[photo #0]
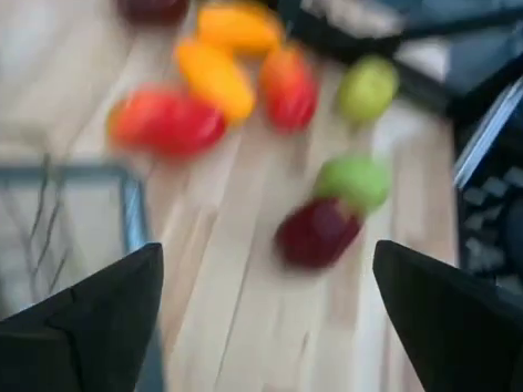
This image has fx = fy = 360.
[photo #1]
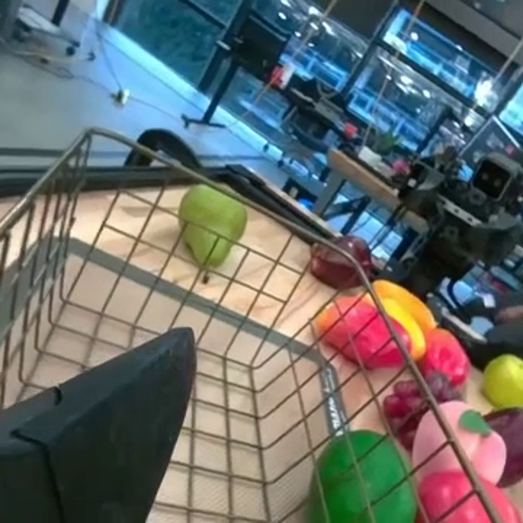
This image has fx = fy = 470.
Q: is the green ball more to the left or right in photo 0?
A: right
